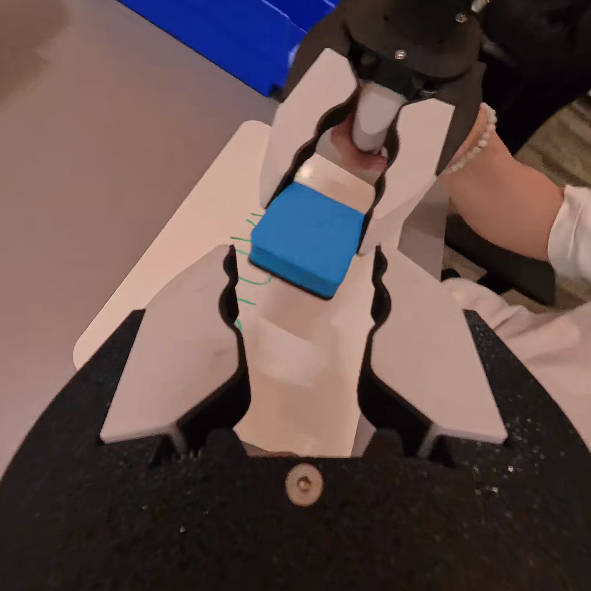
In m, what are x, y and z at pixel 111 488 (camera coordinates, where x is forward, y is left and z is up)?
(0.056, 0.030, -0.032)

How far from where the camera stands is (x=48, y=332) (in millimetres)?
233

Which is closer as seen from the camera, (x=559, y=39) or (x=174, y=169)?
(x=174, y=169)

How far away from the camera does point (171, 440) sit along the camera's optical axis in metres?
0.064

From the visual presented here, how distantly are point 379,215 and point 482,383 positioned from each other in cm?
9.9

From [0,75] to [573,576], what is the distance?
0.459m

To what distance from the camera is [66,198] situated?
10.48 inches

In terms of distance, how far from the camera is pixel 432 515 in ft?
0.157

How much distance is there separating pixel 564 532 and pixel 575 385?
0.358 meters

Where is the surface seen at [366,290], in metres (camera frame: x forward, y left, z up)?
(0.334, -0.078, 0.008)

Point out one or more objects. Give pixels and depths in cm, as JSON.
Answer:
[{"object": "whiteboard", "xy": [193, 234], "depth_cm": 29.2}]

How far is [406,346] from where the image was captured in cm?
7.8

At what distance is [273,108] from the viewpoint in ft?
1.258

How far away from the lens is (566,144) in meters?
2.474

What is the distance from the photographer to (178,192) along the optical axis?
0.302 meters

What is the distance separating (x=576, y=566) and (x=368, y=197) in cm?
37.8
